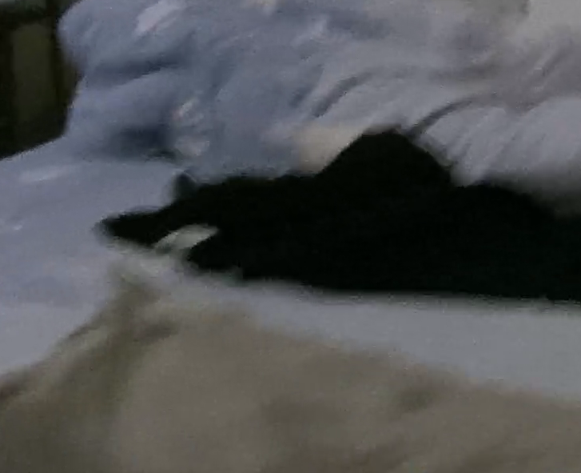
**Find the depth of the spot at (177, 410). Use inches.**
Roughly 14.5 in

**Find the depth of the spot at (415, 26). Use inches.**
Roughly 36.2 in

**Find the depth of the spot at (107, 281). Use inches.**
Roughly 21.5 in

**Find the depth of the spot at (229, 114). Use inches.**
Roughly 32.8 in

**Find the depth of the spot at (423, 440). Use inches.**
Roughly 13.6 in

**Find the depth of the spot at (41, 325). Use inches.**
Roughly 18.5 in

